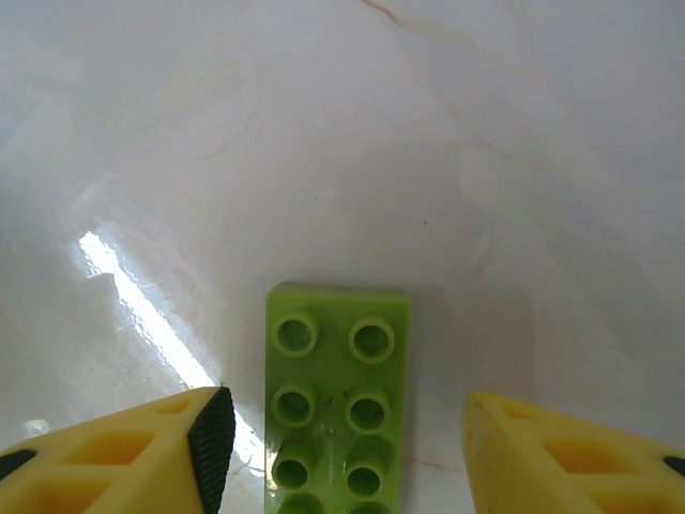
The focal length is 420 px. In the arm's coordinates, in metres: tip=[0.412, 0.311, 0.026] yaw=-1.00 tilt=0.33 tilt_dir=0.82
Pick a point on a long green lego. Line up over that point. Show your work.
Long green lego: pixel (336, 339)
Where the gripper would land: (346, 407)
Gap right in the image ≈ -0.002 m
Gap up in the image ≈ 0.016 m
Image right, in the arm's axes = (cos(yaw), sin(yaw)) = (cos(-1.00), sin(-1.00)) = (0.540, -0.841)
Image up, in the arm's axes = (-sin(yaw), cos(yaw)) = (0.841, 0.540)
Move = gap right * image right + gap up * image up = -0.002 * (0.540, -0.841) + 0.016 * (0.841, 0.540) = (0.012, 0.010) m
Goal = tip + move = (0.412, 0.311) + (0.012, 0.010) = (0.424, 0.321) m
Length of the move = sqrt(0.012^2 + 0.010^2) = 0.016 m
Lined up already (within 0.02 m)? 0.016 < 0.02, so yes
